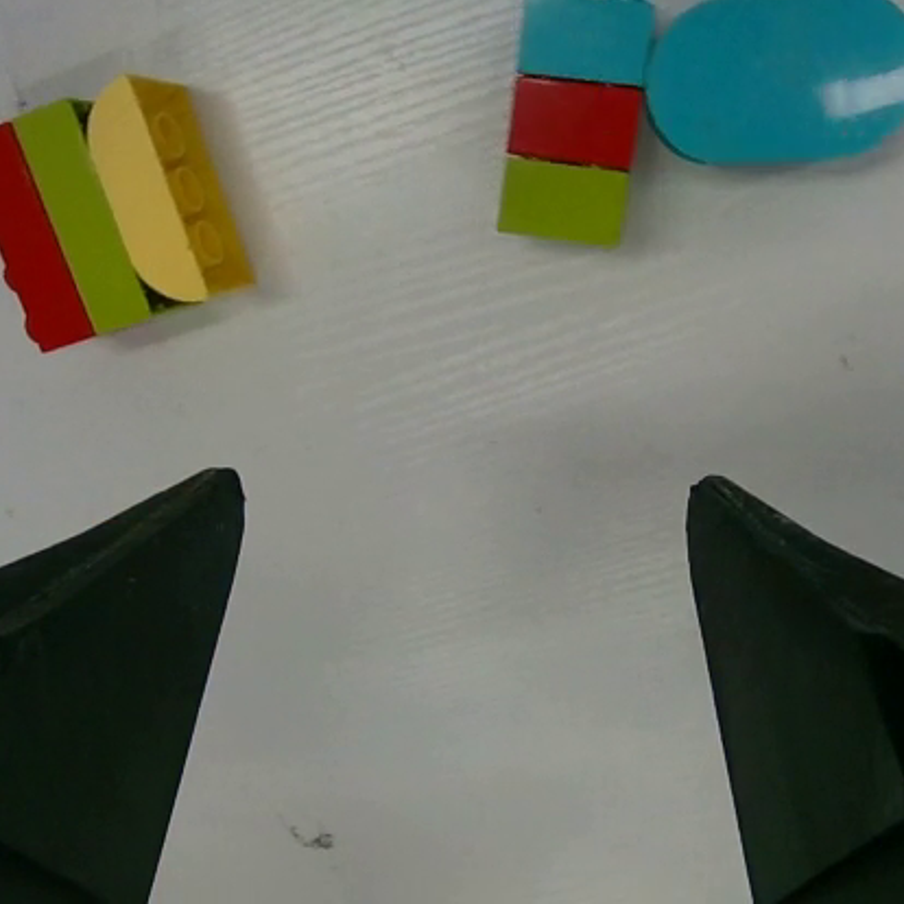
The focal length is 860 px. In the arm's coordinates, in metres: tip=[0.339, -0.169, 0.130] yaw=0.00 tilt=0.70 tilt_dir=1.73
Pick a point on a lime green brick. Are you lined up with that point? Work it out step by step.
Lime green brick: pixel (573, 204)
Where the gripper would land if lowered straight down: (519, 378)
Gap right in the picture ≈ 0.016 m
Gap up in the picture ≈ 0.051 m
Picture right, in the arm's axes = (cos(yaw), sin(yaw)) = (cos(0.00), sin(0.00)) = (1.000, 0.000)
Picture up, in the arm's axes = (-sin(yaw), cos(yaw)) = (0.000, 1.000)
Move = gap right × picture right + gap up × picture up = 0.016 × (1.000, 0.000) + 0.051 × (0.000, 1.000) = (0.016, 0.051) m
Goal = tip + move = (0.339, -0.169) + (0.016, 0.051) = (0.355, -0.118) m
Length of the move = √(0.016² + 0.051²) = 0.053 m
Lined up (within 0.02 m)? 0.053 ≥ 0.02, so no
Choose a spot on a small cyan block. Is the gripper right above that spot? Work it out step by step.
Small cyan block: pixel (577, 36)
Where the gripper would land if lowered straight down: (519, 378)
Gap right in the picture ≈ 0.017 m
Gap up in the picture ≈ 0.090 m
Picture right, in the arm's axes = (cos(yaw), sin(yaw)) = (cos(0.00), sin(0.00)) = (1.000, 0.000)
Picture up, in the arm's axes = (-sin(yaw), cos(yaw)) = (0.000, 1.000)
Move = gap right × picture right + gap up × picture up = 0.017 × (1.000, 0.000) + 0.090 × (0.000, 1.000) = (0.017, 0.090) m
Goal = tip + move = (0.339, -0.169) + (0.017, 0.090) = (0.356, -0.079) m
Length of the move = √(0.017² + 0.090²) = 0.092 m
Lined up (within 0.02 m)? 0.092 ≥ 0.02, so no
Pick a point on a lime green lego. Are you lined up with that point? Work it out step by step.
Lime green lego: pixel (49, 129)
Where the gripper would land if lowered straight down: (519, 378)
Gap right in the picture ≈ -0.127 m
Gap up in the picture ≈ 0.070 m
Picture right, in the arm's axes = (cos(yaw), sin(yaw)) = (cos(0.00), sin(0.00)) = (1.000, 0.000)
Picture up, in the arm's axes = (-sin(yaw), cos(yaw)) = (0.000, 1.000)
Move = gap right × picture right + gap up × picture up = -0.127 × (1.000, 0.000) + 0.070 × (0.000, 1.000) = (-0.127, 0.070) m
Goal = tip + move = (0.339, -0.169) + (-0.127, 0.070) = (0.212, -0.099) m
Length of the move = √((-0.127)² + 0.070²) = 0.145 m
Lined up (within 0.02 m)? 0.145 ≥ 0.02, so no
